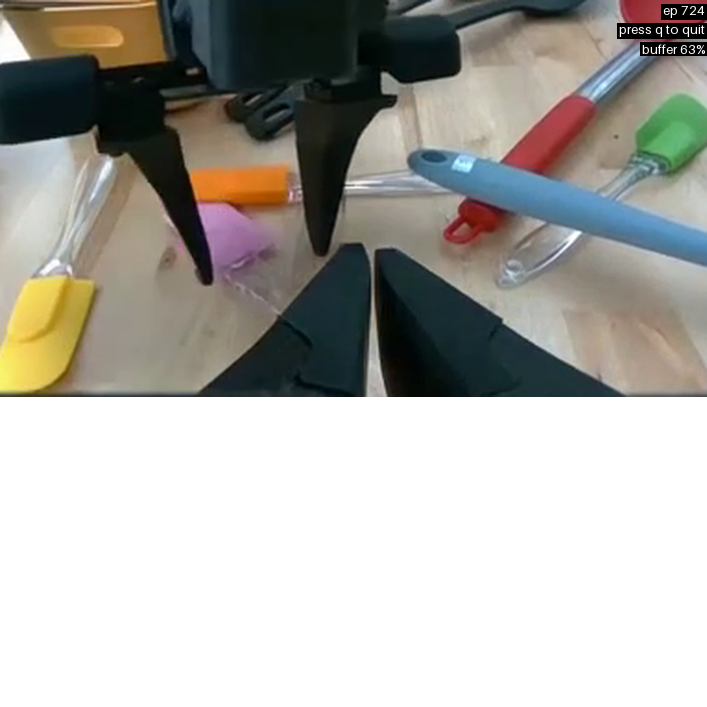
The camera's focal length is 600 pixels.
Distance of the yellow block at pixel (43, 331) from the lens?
0.238 m
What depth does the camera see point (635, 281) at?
0.249 m
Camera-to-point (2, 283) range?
0.275 m
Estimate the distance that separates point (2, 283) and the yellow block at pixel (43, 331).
0.056 m
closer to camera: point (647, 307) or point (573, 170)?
point (647, 307)
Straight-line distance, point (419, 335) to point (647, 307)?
0.194 m
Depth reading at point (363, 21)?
0.232 m
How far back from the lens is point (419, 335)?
0.078 m
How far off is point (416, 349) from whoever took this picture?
0.079 m
